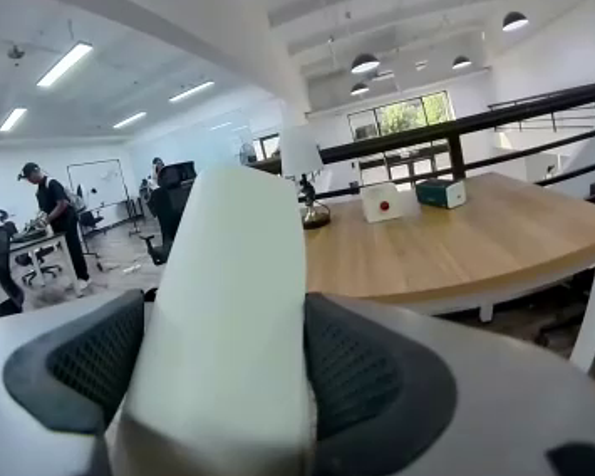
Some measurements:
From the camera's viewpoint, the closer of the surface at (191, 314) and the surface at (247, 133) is the surface at (191, 314).
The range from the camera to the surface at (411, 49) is 5.36 meters.
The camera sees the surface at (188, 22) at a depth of 1.41 meters.
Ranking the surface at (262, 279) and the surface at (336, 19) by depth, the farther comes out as the surface at (336, 19).
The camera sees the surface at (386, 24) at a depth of 4.28 meters.
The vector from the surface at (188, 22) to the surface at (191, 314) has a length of 2.30 meters.
